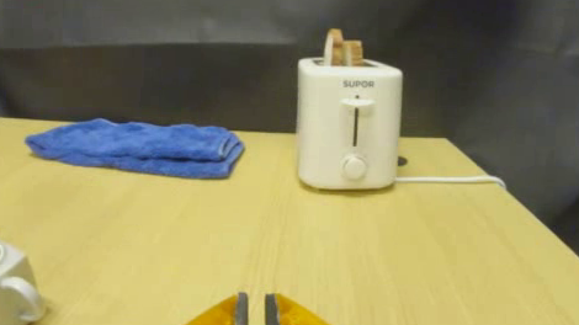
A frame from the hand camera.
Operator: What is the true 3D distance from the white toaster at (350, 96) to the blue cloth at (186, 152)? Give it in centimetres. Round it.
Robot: 25cm
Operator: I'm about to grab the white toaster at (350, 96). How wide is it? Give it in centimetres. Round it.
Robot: 12cm or so.
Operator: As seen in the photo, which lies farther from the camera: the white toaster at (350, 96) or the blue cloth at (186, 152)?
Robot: I'd go with the blue cloth.
